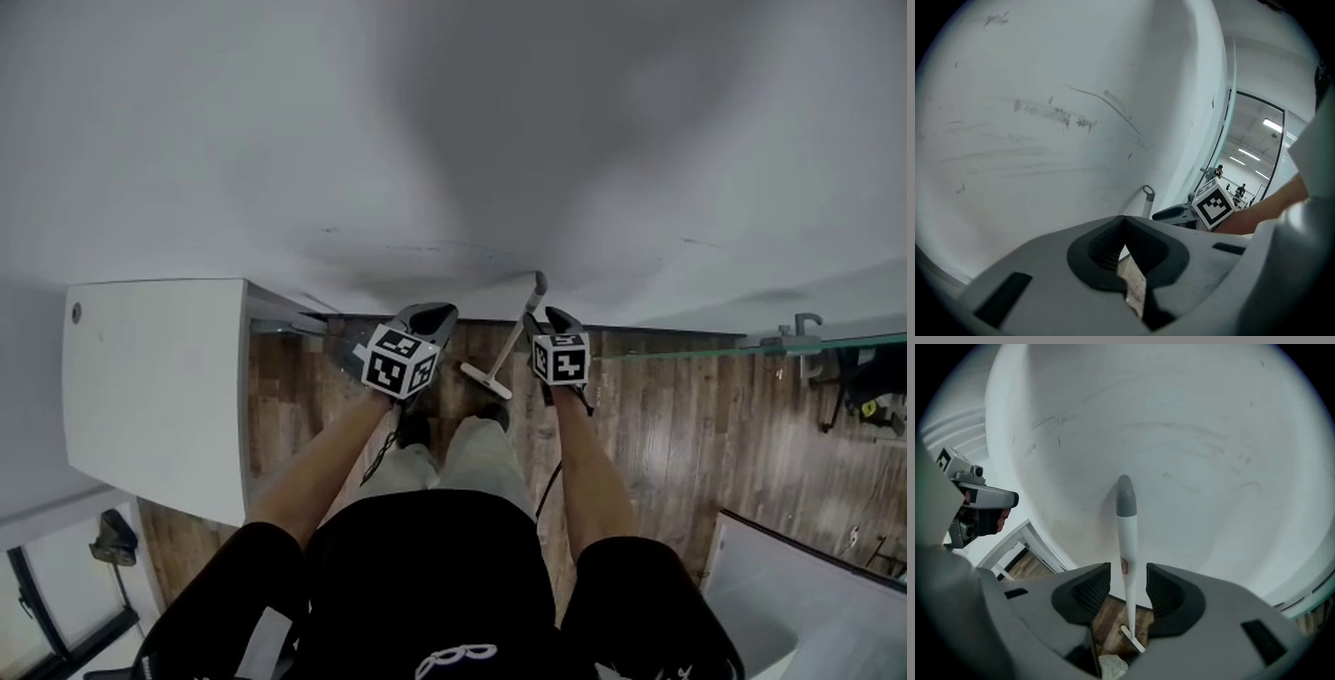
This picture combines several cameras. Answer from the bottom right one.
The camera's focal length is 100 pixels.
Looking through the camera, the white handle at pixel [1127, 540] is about 0.103m away.
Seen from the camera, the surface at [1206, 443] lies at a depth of 0.060m.
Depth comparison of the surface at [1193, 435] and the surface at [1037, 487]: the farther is the surface at [1037, 487].
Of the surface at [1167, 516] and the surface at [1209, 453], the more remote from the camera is the surface at [1167, 516].
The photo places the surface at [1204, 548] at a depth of 0.115m.
